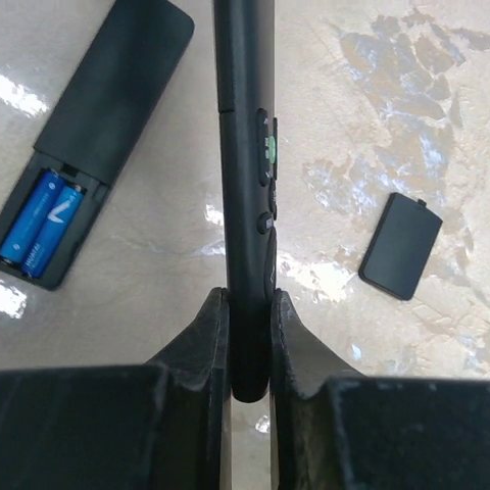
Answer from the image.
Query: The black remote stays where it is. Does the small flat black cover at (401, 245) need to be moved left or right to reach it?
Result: left
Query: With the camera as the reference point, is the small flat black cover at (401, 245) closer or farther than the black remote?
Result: farther
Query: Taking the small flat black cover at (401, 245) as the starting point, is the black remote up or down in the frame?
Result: up
